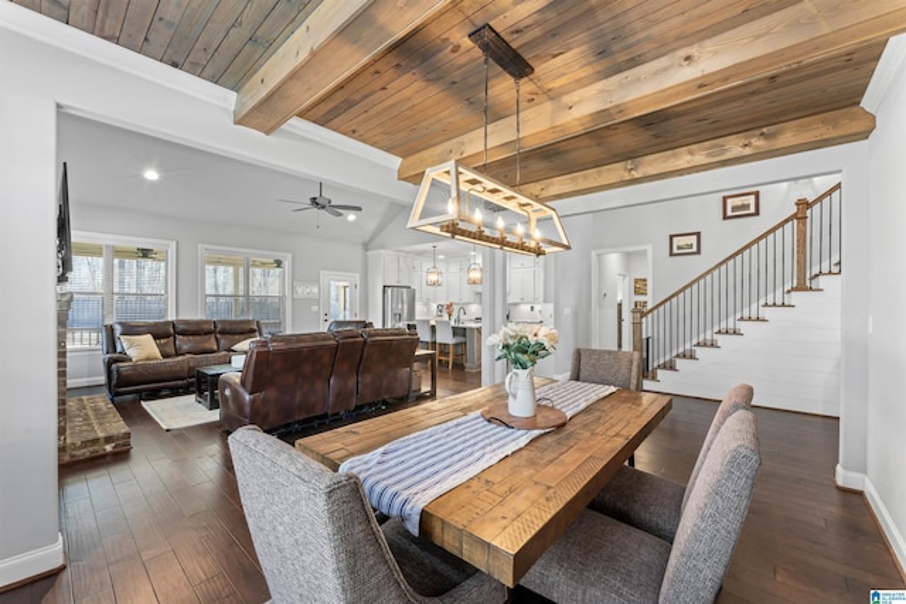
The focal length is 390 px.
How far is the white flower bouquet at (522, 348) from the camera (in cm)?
185.9
